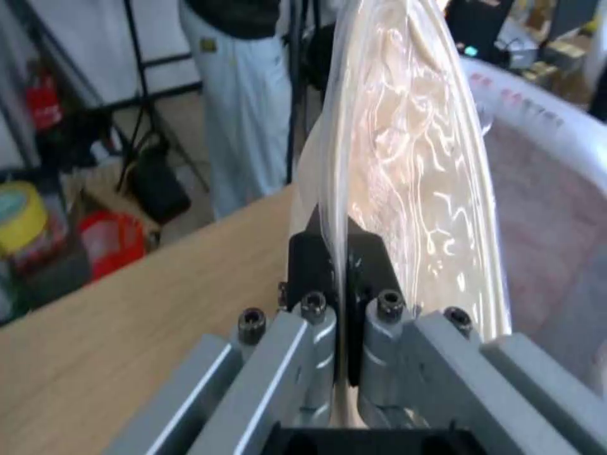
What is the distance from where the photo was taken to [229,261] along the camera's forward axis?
60.1cm

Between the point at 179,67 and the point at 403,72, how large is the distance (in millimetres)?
2768

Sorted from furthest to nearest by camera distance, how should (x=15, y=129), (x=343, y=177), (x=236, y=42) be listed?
1. (x=15, y=129)
2. (x=236, y=42)
3. (x=343, y=177)

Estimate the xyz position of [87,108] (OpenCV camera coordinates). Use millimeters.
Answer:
(-1466, -618, 2082)

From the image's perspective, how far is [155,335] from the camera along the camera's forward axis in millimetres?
499

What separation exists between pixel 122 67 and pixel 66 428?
249.4 cm

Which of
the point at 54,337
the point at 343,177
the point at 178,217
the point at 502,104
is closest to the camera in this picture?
the point at 343,177

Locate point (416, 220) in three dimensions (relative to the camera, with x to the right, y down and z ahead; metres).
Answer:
(0.066, -0.004, 0.177)

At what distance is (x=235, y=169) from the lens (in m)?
1.291

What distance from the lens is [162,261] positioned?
0.586m

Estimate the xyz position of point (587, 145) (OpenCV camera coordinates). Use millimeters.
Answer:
(267, -59, 284)

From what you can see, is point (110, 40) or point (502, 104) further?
point (110, 40)

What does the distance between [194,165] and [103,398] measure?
69.23 inches

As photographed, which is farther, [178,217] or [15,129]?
[178,217]

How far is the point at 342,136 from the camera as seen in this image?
0.390ft

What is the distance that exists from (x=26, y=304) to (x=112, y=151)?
133.8 centimetres

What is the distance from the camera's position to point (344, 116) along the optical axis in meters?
0.120

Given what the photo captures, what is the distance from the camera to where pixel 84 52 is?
2186 mm

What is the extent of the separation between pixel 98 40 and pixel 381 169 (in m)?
2.721

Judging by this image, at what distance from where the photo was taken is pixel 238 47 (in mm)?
929

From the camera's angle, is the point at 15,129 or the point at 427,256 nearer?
the point at 427,256

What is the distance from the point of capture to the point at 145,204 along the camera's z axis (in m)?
1.741

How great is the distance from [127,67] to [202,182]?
3.519 ft
